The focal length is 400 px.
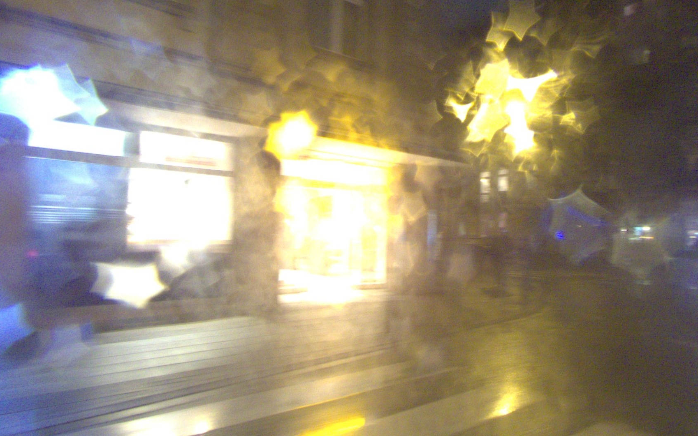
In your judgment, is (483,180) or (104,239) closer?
(104,239)

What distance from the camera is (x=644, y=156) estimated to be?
24.2 m

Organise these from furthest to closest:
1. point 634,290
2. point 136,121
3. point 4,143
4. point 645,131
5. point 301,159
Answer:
point 645,131 > point 634,290 > point 301,159 > point 136,121 > point 4,143

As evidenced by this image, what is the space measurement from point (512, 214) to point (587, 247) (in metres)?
6.54

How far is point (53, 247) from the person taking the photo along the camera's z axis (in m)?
6.03

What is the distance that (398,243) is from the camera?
9433mm

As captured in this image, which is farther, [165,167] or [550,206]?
[550,206]

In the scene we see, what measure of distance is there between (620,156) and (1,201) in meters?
25.6

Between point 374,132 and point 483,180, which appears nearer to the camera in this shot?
point 374,132

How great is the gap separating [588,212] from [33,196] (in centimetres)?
3009

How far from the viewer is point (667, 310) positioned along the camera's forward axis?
7587 millimetres

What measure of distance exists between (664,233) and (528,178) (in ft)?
34.7

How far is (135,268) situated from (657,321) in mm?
8824

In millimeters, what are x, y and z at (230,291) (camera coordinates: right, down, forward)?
(-2109, 1268, 7334)

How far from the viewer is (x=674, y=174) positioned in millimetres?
22990

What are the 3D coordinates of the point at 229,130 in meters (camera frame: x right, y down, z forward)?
(-2.04, -1.45, 7.12)

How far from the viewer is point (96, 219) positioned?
6.31 m

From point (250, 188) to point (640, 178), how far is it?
26.5 meters

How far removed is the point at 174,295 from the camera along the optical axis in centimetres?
682

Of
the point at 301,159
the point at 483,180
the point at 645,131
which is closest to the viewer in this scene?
the point at 301,159

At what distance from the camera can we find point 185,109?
6.06 m

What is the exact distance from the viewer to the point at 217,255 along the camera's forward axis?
7.23 m

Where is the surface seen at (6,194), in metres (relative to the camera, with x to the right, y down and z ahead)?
(-4.66, -0.30, 5.77)
